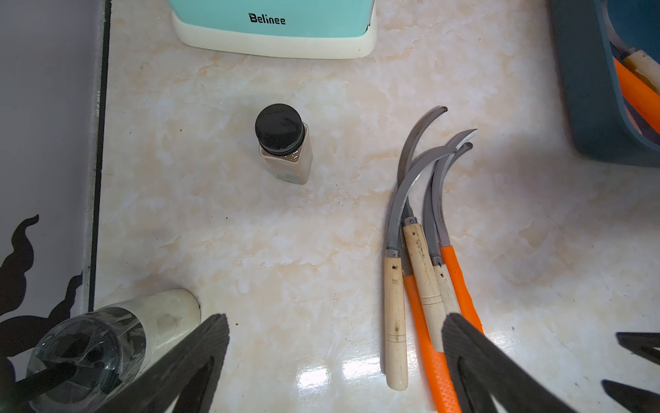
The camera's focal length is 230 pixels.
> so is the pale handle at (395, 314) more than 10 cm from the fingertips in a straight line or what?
Yes.
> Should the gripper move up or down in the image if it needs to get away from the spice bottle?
Down.
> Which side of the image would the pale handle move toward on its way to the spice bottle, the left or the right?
Left.
